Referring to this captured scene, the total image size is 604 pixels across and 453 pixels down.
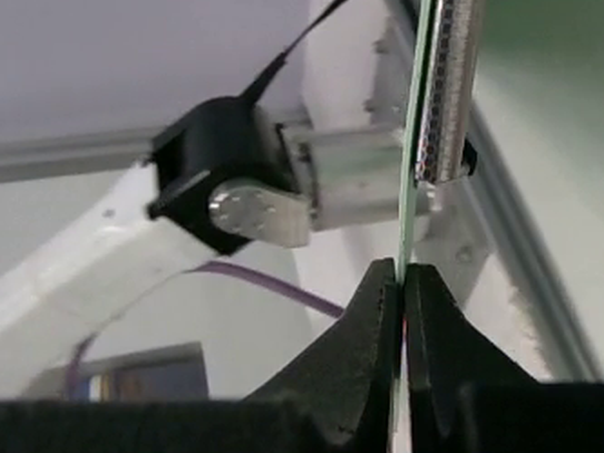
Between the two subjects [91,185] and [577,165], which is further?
[91,185]

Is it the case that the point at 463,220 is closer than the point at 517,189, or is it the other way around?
the point at 517,189

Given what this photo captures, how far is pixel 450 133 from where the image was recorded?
11.6 centimetres

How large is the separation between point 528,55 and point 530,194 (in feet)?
0.23

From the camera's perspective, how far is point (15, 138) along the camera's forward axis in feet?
2.60

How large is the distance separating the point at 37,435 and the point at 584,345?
31.4 cm

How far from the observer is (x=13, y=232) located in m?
0.81

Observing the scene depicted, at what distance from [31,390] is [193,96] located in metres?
0.38

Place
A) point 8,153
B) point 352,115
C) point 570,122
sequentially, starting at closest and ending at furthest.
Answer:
point 570,122 → point 352,115 → point 8,153

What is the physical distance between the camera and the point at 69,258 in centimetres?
44.5

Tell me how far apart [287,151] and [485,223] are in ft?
0.42

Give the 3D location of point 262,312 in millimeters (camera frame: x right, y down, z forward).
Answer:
(-42, 94, 818)

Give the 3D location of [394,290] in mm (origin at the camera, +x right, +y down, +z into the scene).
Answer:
(16, 11, 123)

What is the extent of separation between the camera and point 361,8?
21.24 inches

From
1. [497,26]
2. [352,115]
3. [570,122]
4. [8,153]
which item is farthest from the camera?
[8,153]

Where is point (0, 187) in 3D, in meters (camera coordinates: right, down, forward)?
(-0.324, -0.045, 0.827)

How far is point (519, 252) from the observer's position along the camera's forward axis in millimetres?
364

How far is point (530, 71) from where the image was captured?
323 mm

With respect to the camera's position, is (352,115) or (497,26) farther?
(352,115)

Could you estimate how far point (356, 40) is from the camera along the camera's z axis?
1.866 feet

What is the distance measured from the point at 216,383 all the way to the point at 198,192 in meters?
0.43

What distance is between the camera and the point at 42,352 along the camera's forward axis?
18.75 inches

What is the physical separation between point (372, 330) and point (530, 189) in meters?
0.26
